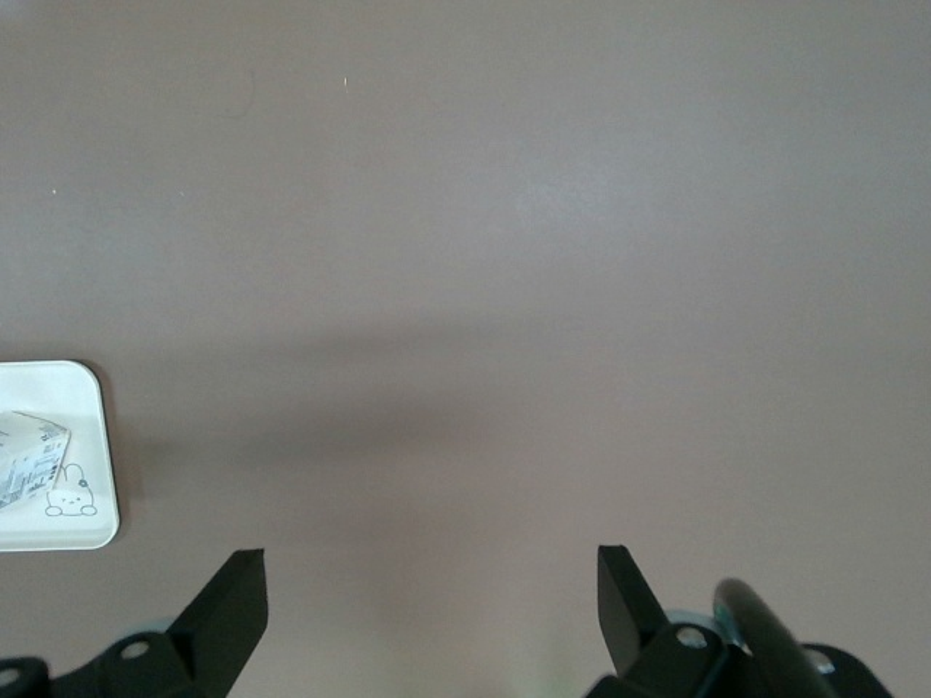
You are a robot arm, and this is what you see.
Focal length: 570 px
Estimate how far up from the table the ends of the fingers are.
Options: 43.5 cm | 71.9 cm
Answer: 43.5 cm
